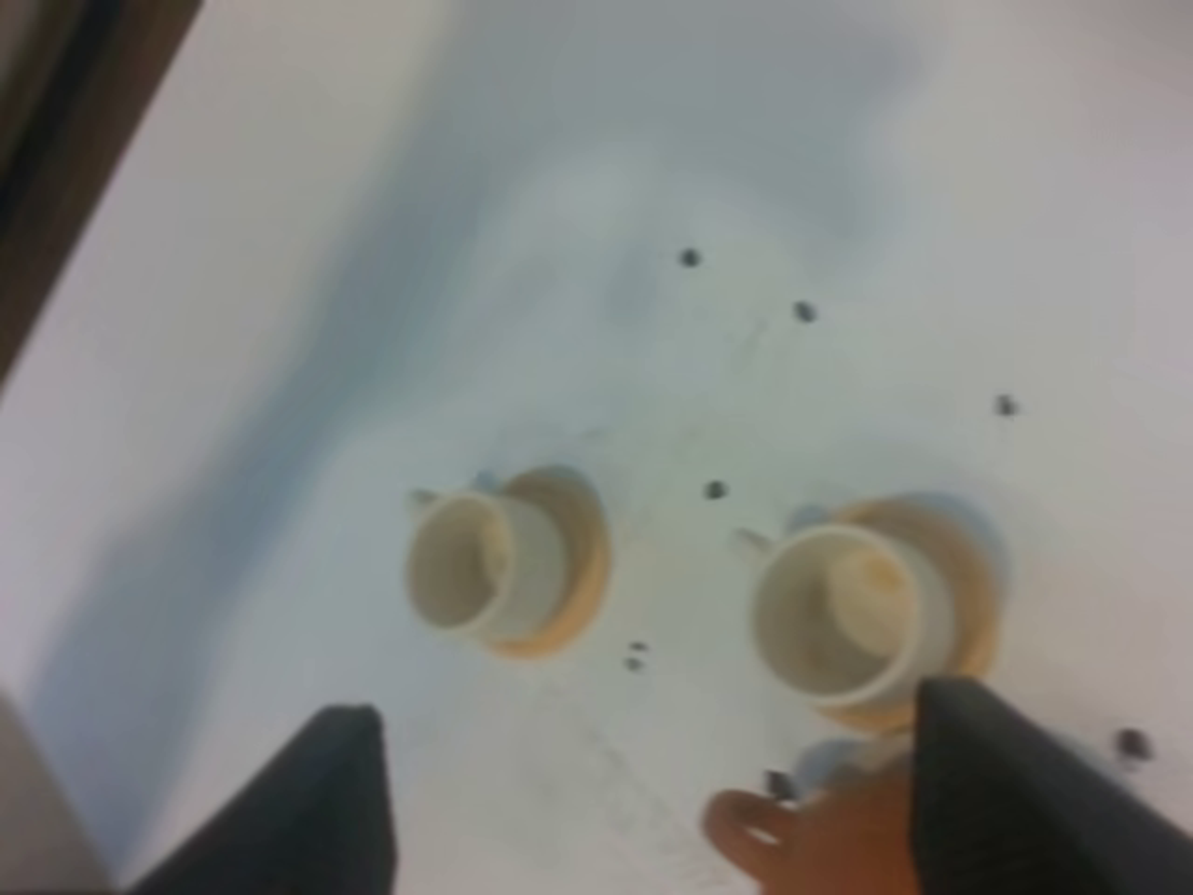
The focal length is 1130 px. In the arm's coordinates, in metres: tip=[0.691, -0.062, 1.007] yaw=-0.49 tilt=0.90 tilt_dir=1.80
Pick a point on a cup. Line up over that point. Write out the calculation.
Cup: at (487, 560)
Where the gripper would land: (1171, 728)
Gap right in the picture ≈ -0.240 m
Gap up in the picture ≈ 0.065 m
Picture right, in the arm's axes = (cos(yaw), sin(yaw)) = (cos(-0.49), sin(-0.49)) = (0.882, -0.471)
Picture up, in the arm's axes = (-sin(yaw), cos(yaw)) = (0.471, 0.882)
Move = gap right × picture right + gap up × picture up = -0.240 × (0.882, -0.471) + 0.065 × (0.471, 0.882) = (-0.181, 0.170) m
New position = tip + move = (0.691, -0.062) + (-0.181, 0.170) = (0.510, 0.108) m
Distance to move = √((-0.181)² + 0.170²) = 0.248 m
Lined up before moving (within 0.02 m)? 0.248 ≥ 0.02, so no
